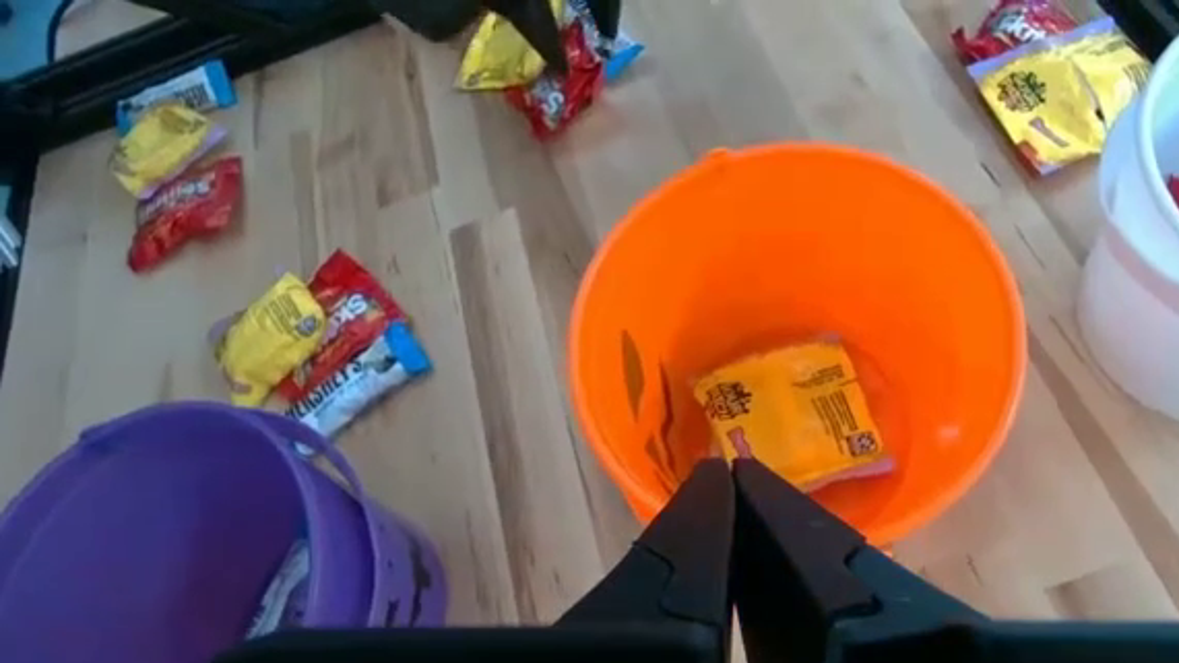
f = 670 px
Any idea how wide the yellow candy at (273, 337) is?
The yellow candy at (273, 337): about 4.4 cm.
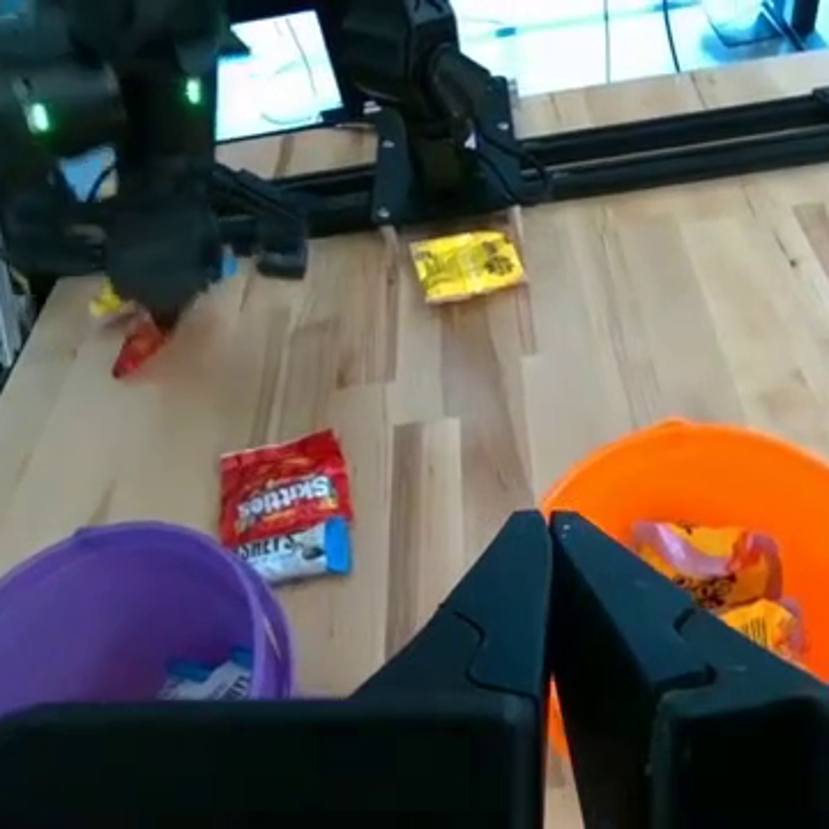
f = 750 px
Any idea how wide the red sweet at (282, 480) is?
The red sweet at (282, 480): about 8.0 cm.
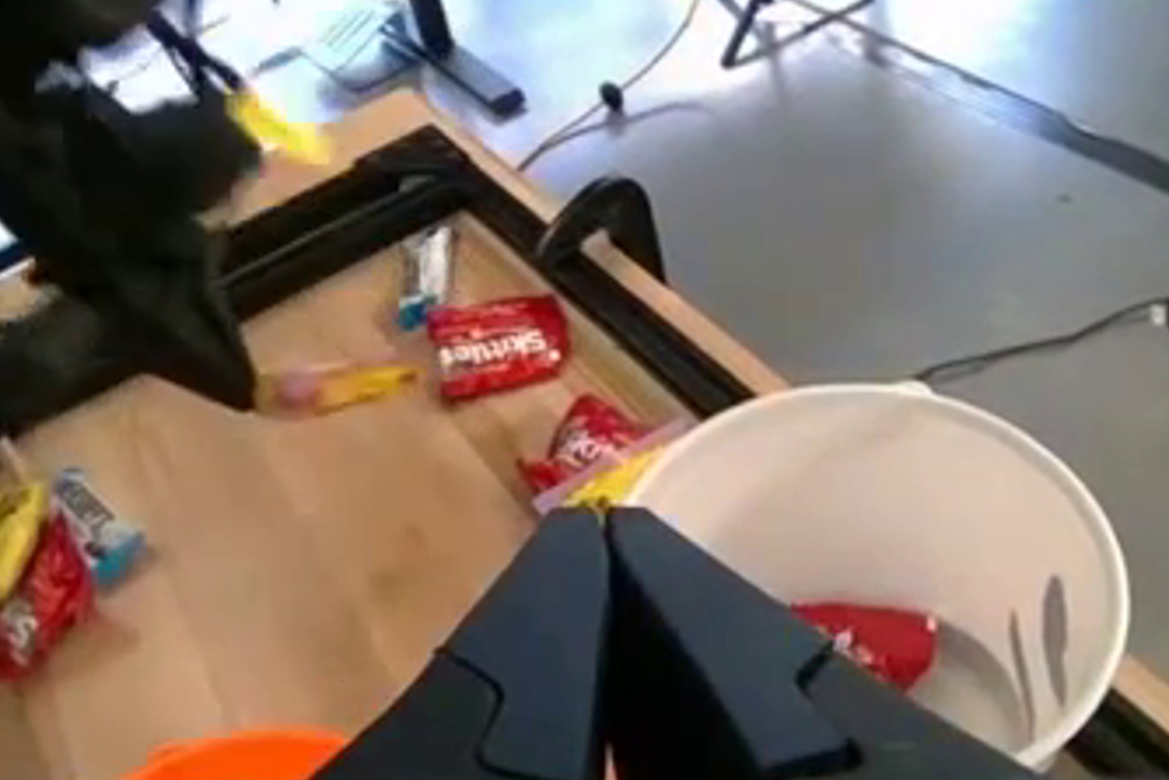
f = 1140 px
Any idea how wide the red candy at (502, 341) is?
The red candy at (502, 341): about 6.9 cm.
